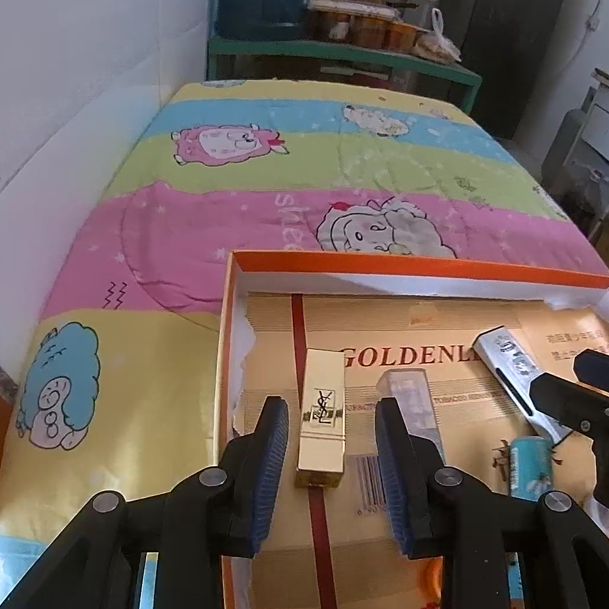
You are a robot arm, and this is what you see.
A string stretched from the gold box @ 322,394 to the orange-rimmed cardboard tray @ 329,596 would measure 0.086 m.
The gold box is roughly 0.017 m across.
The distance from the camera to the gold box is 0.149 m.
